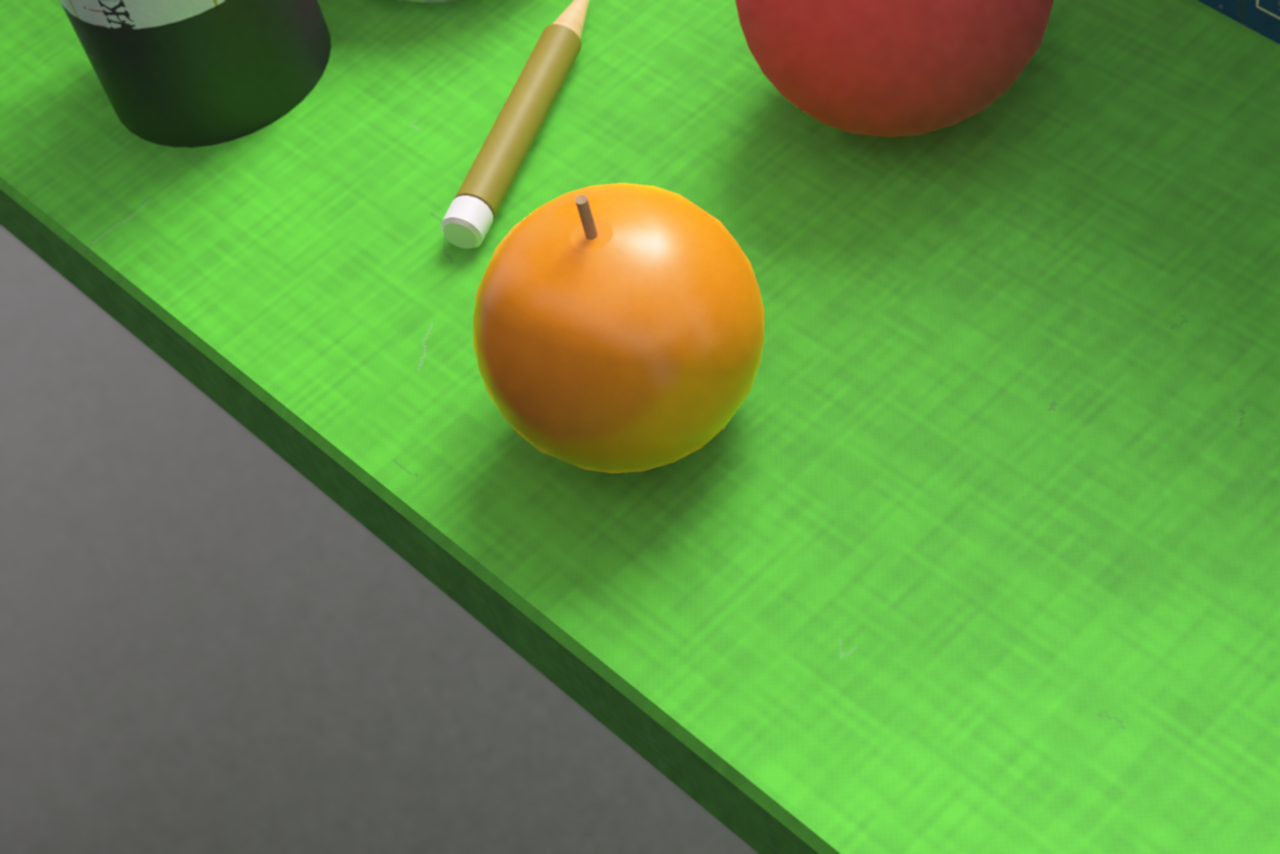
Determine whether the pen at pixel (x=515, y=130) is positioned at a distance of less than 340mm from the camera. Return a boolean.
Answer: false
what depth is the spot at (x=677, y=80) at
Report lengths in millimetres.
Answer: approx. 545mm
Would you say the spot at (x=1063, y=568) is behind the spot at (x=231, y=102), depth-wise, from the camera's view? Return a boolean.
Answer: false
